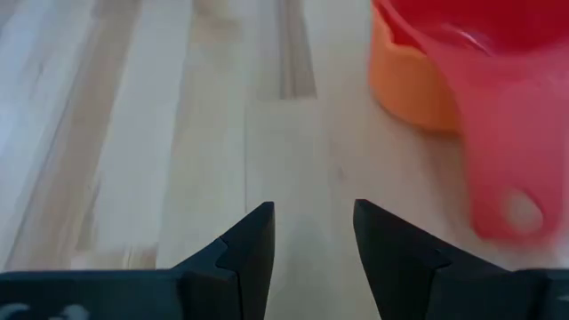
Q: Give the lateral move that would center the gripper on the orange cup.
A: 50 mm to the right.
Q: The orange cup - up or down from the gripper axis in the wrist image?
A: Up.
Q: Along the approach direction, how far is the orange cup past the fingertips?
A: 48 mm.
